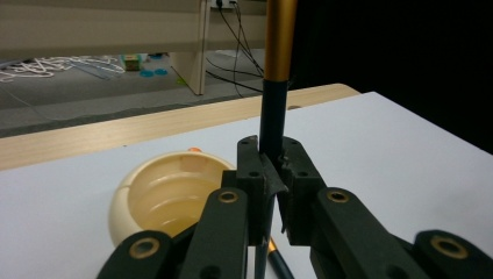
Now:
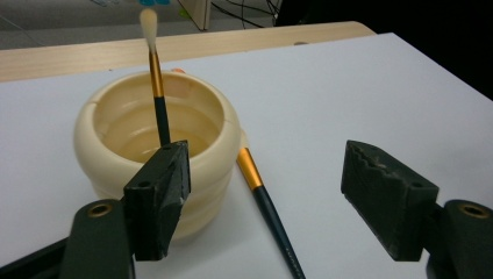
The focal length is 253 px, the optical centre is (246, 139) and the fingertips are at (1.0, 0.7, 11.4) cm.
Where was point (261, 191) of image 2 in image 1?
[275, 255]
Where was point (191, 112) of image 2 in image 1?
[205, 183]
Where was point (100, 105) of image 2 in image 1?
[131, 188]
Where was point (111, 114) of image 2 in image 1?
[137, 193]
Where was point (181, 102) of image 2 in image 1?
[197, 176]
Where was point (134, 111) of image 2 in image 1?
[155, 187]
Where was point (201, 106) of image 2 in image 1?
[214, 178]
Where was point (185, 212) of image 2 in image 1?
out of view
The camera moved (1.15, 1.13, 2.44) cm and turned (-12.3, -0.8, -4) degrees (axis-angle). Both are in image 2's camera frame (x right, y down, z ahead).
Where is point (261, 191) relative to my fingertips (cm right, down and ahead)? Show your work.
In image 1: (275, 255)
Lens distortion: small
With the camera's turn undone = (275, 255) rotated by (12.3, 0.8, 4) degrees = (271, 196)
Shift in x = 271 − 261 = 10 px
Pixels from centre = 271 − 246 = 25 px
Depth = (focal length × move right − pixels from centre × move ahead) / shift = (253 × 1.15 − 25 × 2.44) / 10 = (290.95 − 61) / 10 = 229.95 / 10 = 23.0 cm
Right of the camera = (x − centre x) × depth / focal length = (261 − 246) × 23.0 / 253 = 1.4 cm
Down from the camera = (y − centre y) × depth / focal length = (191 − 139) × 23.0 / 253 = 4.7 cm
From the fingertips = (right, down, depth) − fingertips = (1.4, 4.7, 23.0) − (1.0, 0.7, 11.4) = (0.4, 4.0, 11.6) cm
Is that point where the fingertips would close? no
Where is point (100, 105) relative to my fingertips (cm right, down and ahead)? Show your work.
In image 1: (131, 188)
Lens distortion: small
With the camera's turn undone = (131, 188) rotated by (12.3, 0.8, 4) degrees = (136, 125)
Shift in x = 136 − 100 = 36 px
Pixels from centre = 136 − 246 = -110 px
Depth = (focal length × move right − pixels from centre × move ahead) / shift = (253 × 1.15 − (-110) × 2.44) / 36 = (290.95 − (-268.4)) / 36 = 559.35 / 36 = 15.5 cm
Right of the camera = (x − centre x) × depth / focal length = (100 − 246) × 15.5 / 253 = -8.9 cm
Down from the camera = (y − centre y) × depth / focal length = (105 − 139) × 15.5 / 253 = -2.1 cm
From the fingertips = (right, down, depth) − fingertips = (-8.9, -2.1, 15.5) − (1.0, 0.7, 11.4) = (-9.9, -2.8, 4.1) cm
Is that point where the fingertips would close? no
